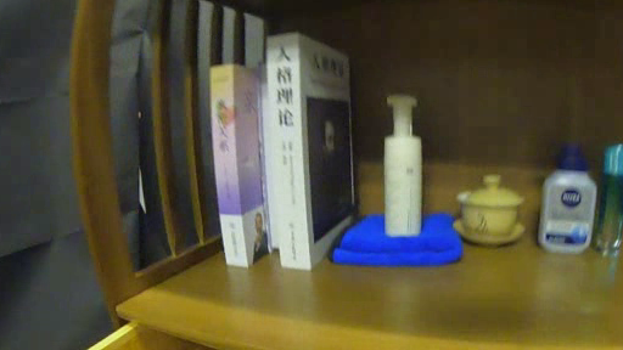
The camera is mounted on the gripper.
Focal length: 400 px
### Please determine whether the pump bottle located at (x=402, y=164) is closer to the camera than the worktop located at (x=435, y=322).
No

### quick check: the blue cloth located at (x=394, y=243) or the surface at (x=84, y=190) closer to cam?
The closer one is the surface at (x=84, y=190).

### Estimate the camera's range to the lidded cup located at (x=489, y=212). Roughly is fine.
Approximately 41 cm.

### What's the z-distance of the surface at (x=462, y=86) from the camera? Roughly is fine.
Roughly 51 cm from the viewpoint.

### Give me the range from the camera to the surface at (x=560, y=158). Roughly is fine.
39 cm.

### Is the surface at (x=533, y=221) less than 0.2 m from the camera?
No

